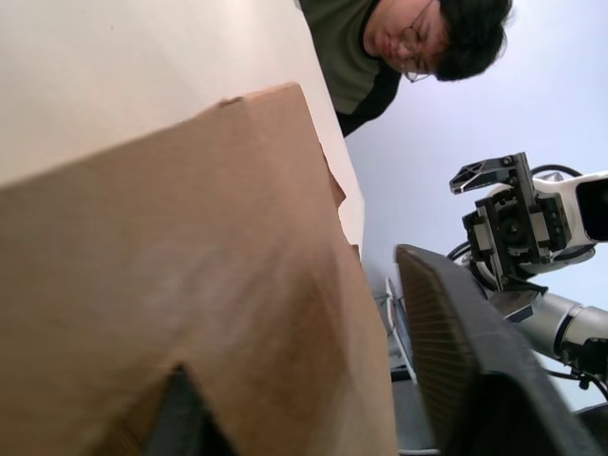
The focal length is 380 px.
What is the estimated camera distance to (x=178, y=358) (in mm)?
69

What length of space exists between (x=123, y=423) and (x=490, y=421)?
0.063 metres

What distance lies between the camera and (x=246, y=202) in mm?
87

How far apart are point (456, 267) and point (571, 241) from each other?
23.4 cm

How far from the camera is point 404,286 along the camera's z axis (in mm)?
88

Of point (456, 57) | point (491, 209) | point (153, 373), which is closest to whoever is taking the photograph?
point (153, 373)

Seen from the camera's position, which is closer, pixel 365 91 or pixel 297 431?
pixel 297 431

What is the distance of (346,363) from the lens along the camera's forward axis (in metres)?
0.106

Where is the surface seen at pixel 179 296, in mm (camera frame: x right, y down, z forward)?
(-24, 13, 71)

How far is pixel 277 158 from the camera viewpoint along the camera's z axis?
0.330 feet

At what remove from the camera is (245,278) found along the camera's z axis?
0.083 meters

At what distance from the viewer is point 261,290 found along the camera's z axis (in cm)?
8.7

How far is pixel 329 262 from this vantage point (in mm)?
112

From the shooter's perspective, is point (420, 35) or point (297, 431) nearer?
point (297, 431)

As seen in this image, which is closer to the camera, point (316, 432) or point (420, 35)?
point (316, 432)

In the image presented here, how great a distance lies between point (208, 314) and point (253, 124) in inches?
1.85

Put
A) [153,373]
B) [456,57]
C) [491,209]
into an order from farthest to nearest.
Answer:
1. [456,57]
2. [491,209]
3. [153,373]

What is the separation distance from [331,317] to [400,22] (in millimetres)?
892

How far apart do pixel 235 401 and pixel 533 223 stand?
244 millimetres

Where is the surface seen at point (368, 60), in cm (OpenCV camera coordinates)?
(15.2, -39.9, 89.1)

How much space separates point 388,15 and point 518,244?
74.9cm

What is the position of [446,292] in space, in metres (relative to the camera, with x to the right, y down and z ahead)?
(0.026, 0.012, 0.069)

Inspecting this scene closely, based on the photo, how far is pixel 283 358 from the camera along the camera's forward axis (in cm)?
8.4
